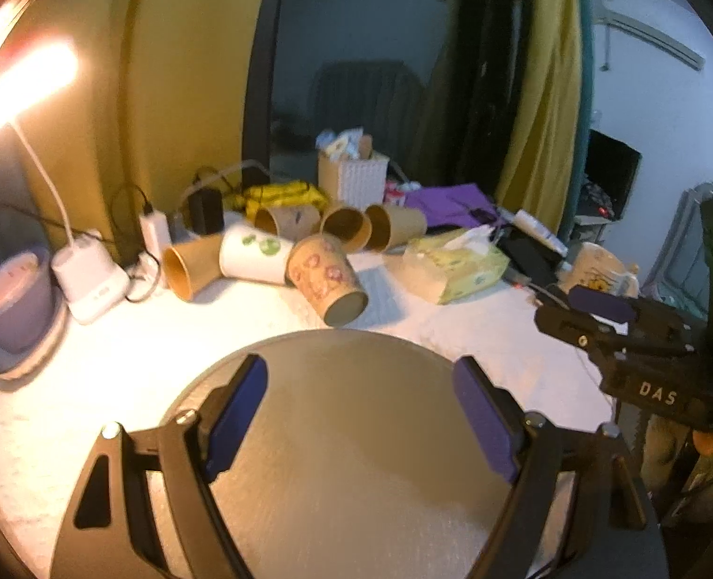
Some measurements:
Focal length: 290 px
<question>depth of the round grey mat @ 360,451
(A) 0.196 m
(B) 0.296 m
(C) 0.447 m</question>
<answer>(A)</answer>
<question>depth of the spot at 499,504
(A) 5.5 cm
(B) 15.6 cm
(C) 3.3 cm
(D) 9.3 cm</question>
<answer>(B)</answer>
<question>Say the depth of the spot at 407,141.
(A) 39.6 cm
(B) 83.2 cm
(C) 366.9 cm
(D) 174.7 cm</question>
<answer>(B)</answer>
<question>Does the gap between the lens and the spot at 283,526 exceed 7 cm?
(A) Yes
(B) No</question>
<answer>(A)</answer>
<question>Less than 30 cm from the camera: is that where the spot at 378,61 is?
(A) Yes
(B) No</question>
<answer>(B)</answer>
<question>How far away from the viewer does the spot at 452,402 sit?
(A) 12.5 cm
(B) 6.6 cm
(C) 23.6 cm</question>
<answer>(C)</answer>
